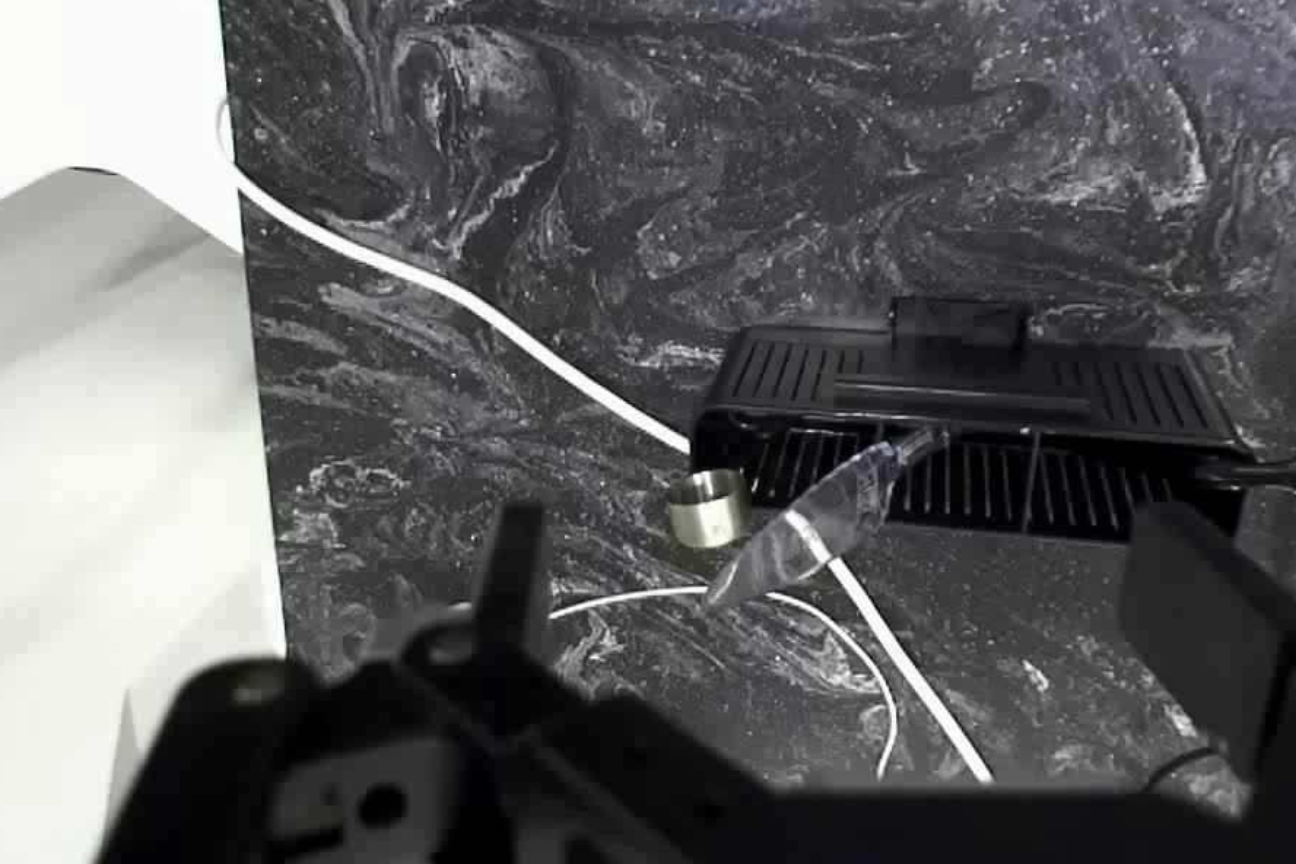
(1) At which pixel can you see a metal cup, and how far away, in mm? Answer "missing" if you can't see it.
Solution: (708, 508), 496 millimetres
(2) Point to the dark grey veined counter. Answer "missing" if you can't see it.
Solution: (711, 114)
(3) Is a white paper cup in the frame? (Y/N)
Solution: N.
